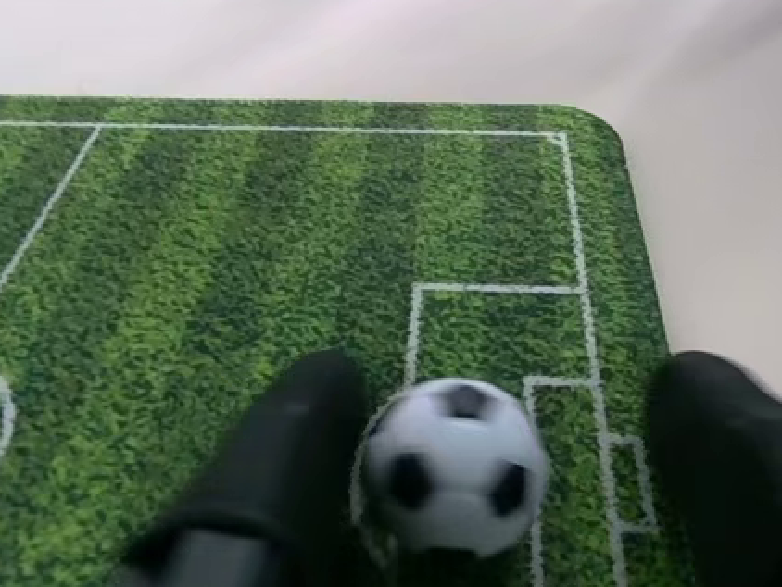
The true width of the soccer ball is 0.9 in.
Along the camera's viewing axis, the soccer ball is 3.3 in out.
